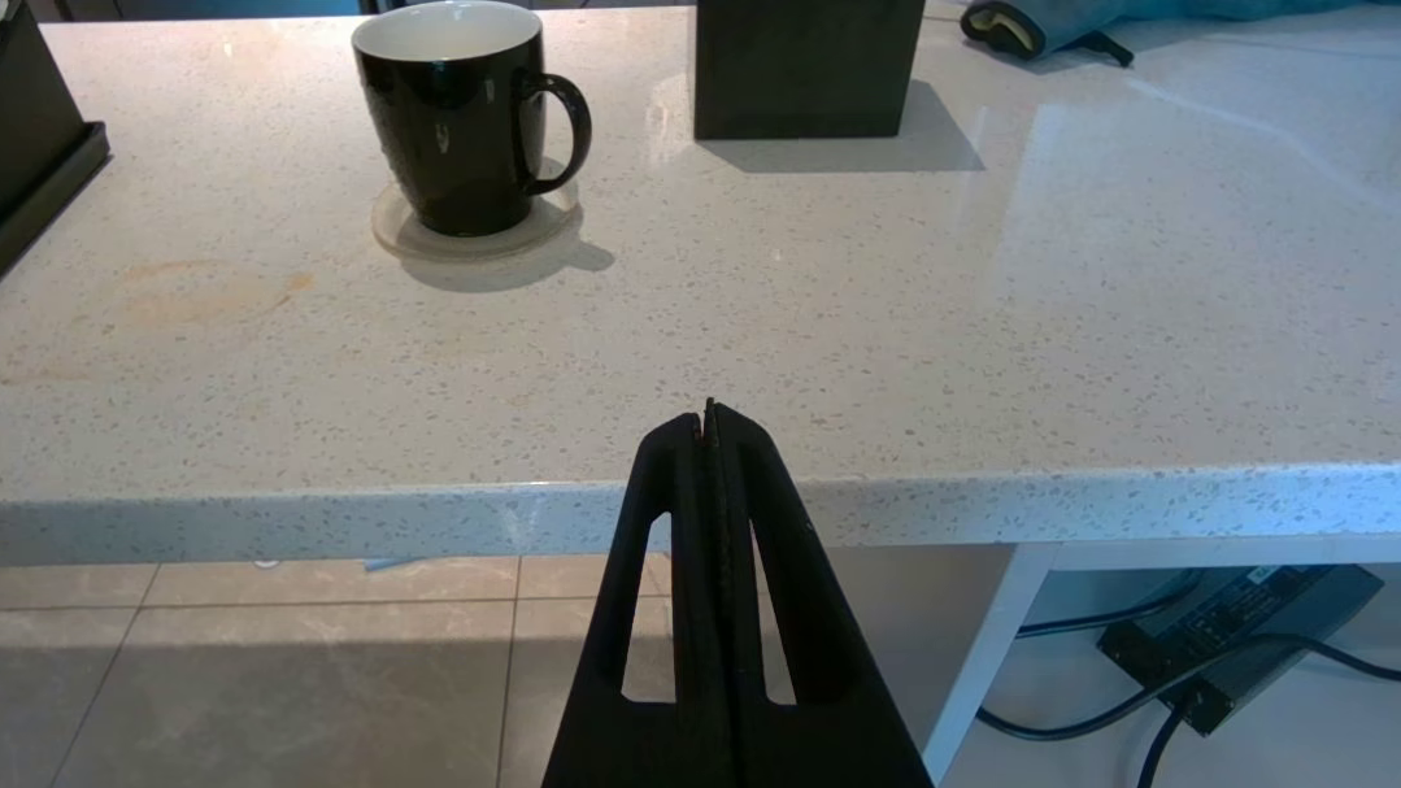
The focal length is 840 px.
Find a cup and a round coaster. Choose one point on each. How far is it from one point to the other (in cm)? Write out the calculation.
Cup: at (451, 82), depth ~ 35.9 cm
Round coaster: at (404, 235), depth ~ 41.3 cm
Gap across the image ~ 6.2 cm
Depth gap = 41.3 - 35.9 = 5.4 cm
Distance = sqrt(gap across the image**2 + depth gap**2) = sqrt(6.2**2 + 5.4**2) = 8.2 cm
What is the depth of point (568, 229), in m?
0.410
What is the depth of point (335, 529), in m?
0.303
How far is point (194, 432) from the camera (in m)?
0.321
